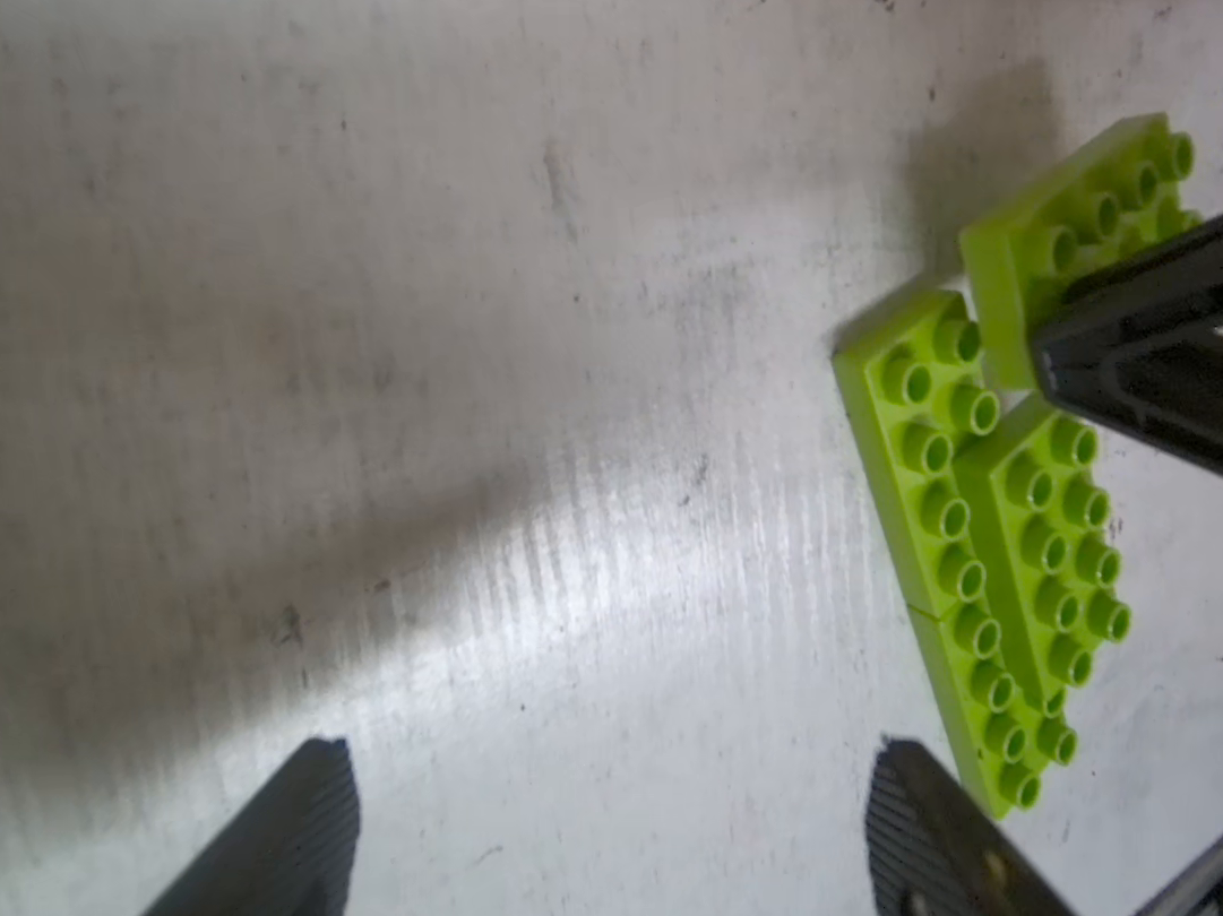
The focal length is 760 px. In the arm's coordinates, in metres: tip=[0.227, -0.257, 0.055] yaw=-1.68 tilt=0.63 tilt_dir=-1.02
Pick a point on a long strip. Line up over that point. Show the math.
Long strip: at (929, 544)
Going straight down, the gripper lands at: (494, 643)
Gap right in the image ≈ 0.096 m
Gap up in the image ≈ 0.004 m
Image right, in the arm's axes = (cos(yaw), sin(yaw)) = (cos(-1.68), sin(-1.68)) = (-0.109, -0.994)
Image up, in the arm's axes = (-sin(yaw), cos(yaw)) = (0.994, -0.109)
Move = gap right × image right + gap up × image up = 0.096 × (-0.109, -0.994) + 0.004 × (0.994, -0.109) = (-0.006, -0.096) m
New position = tip + move = (0.227, -0.257) + (-0.006, -0.096) = (0.221, -0.353) m
Length of the move = √((-0.006)² + (-0.096)²) = 0.096 m
Already lined up (within 0.02 m)? 0.096 ≥ 0.02, so no
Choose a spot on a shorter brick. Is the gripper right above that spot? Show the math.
Shorter brick: at (1049, 567)
Going straight down, the gripper lands at: (494, 643)
Gap right in the image ≈ 0.121 m
Gap up in the image ≈ -0.003 m
Image right, in the arm's axes = (cos(yaw), sin(yaw)) = (cos(-1.68), sin(-1.68)) = (-0.109, -0.994)
Image up, in the arm's axes = (-sin(yaw), cos(yaw)) = (0.994, -0.109)
Move = gap right × image right + gap up × image up = 0.121 × (-0.109, -0.994) + (-0.003) × (0.994, -0.109) = (-0.016, -0.120) m
New position = tip + move = (0.227, -0.257) + (-0.016, -0.120) = (0.211, -0.377) m
Length of the move = √((-0.016)² + (-0.120)²) = 0.121 m
Lined up (within 0.02 m)? 0.121 ≥ 0.02, so no
